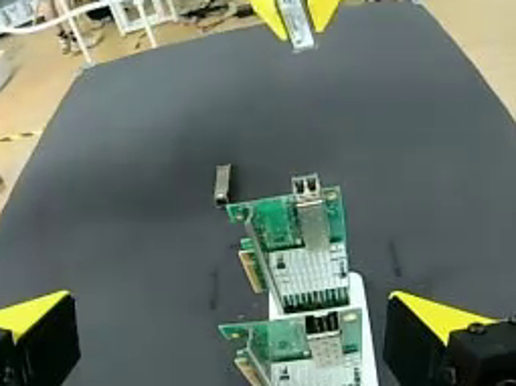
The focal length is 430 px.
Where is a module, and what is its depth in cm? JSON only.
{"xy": [294, 255], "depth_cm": 25.8}
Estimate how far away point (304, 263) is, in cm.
26.4
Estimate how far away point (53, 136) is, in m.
0.65
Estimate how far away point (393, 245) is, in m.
0.36
